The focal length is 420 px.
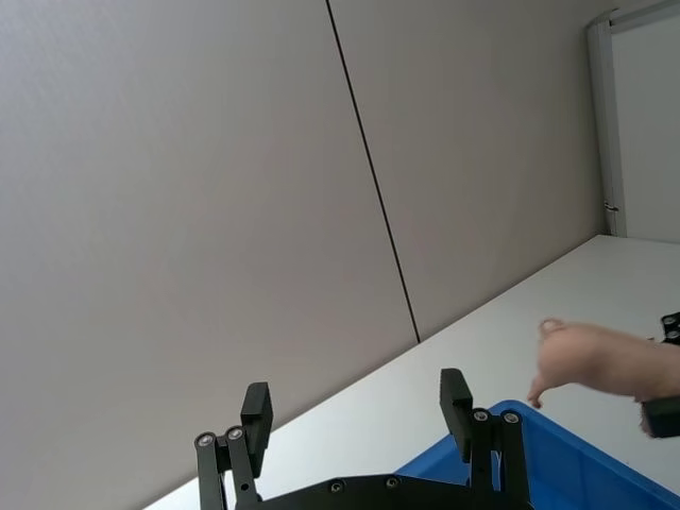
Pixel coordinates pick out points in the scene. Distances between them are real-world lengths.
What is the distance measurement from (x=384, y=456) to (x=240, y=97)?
41.1 cm

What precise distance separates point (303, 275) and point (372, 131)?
203 millimetres

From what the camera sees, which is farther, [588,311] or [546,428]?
[588,311]

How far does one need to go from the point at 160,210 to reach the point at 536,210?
0.571 m

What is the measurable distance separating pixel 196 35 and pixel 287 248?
0.809 feet

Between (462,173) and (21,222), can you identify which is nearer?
(21,222)

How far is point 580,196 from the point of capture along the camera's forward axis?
735 mm

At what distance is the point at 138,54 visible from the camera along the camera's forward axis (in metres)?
0.405

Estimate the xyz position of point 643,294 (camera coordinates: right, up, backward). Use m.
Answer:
(0.409, -0.063, -0.563)

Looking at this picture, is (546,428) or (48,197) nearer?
(546,428)

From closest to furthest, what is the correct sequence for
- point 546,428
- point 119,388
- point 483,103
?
point 546,428 → point 119,388 → point 483,103

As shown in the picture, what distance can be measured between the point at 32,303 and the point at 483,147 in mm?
588

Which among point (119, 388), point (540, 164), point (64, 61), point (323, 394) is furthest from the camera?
point (540, 164)

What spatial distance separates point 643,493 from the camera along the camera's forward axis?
0.261 m

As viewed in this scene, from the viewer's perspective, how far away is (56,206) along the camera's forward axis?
15.48 inches

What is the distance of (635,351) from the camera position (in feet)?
0.640

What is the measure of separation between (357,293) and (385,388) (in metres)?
0.125

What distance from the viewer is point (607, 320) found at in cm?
53.4

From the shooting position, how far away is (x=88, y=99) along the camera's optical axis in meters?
0.392

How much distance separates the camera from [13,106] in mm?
368

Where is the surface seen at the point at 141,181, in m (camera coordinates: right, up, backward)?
(-0.203, 0.069, -0.423)

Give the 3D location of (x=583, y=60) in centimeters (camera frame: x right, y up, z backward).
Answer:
(39.7, 30.9, -68.0)

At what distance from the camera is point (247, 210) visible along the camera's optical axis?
47.6 cm
